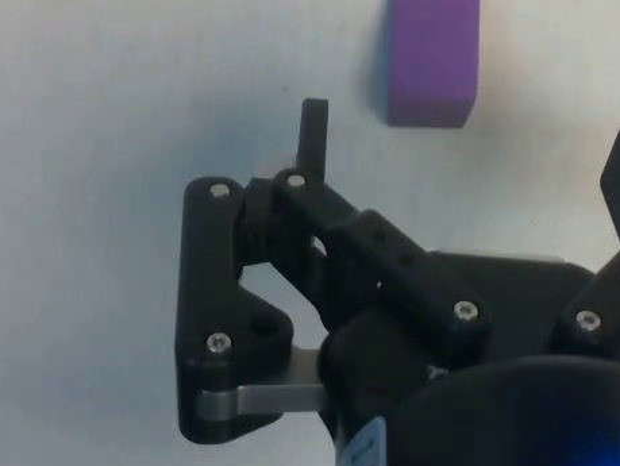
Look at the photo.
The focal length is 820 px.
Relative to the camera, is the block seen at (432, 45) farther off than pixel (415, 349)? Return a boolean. True
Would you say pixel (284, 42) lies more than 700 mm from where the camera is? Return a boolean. False
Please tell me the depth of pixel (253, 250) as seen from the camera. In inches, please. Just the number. 7.2
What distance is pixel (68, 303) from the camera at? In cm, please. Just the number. 36.9
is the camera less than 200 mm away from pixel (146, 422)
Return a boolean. False
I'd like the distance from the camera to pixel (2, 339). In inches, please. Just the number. 15.1
